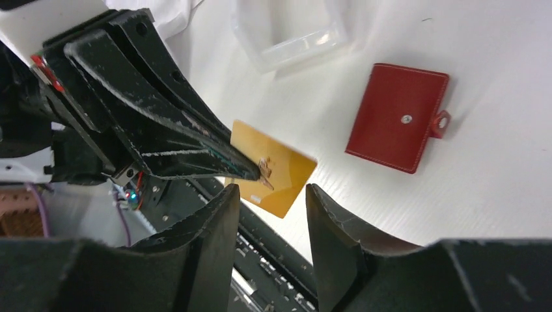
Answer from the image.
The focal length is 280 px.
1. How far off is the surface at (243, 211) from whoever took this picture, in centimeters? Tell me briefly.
Around 40.8 cm.
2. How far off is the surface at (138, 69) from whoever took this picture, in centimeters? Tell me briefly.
Around 16.6 cm.
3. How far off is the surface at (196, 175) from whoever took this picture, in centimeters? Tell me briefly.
Around 20.0 cm.
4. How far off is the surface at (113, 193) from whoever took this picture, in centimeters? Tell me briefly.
Around 56.8 cm.
